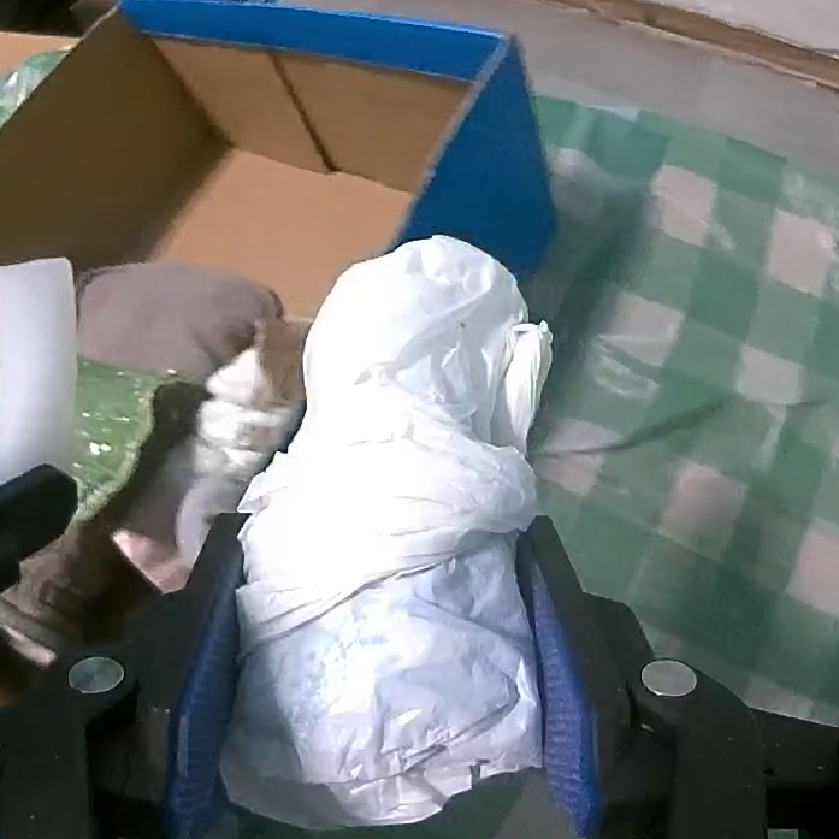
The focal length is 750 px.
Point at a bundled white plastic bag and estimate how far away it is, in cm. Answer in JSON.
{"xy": [389, 687], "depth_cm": 8.2}
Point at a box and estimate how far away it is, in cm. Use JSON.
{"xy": [276, 145], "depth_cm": 38.2}
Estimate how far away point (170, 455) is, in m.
0.275
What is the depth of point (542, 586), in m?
0.091
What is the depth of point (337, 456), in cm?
9.7
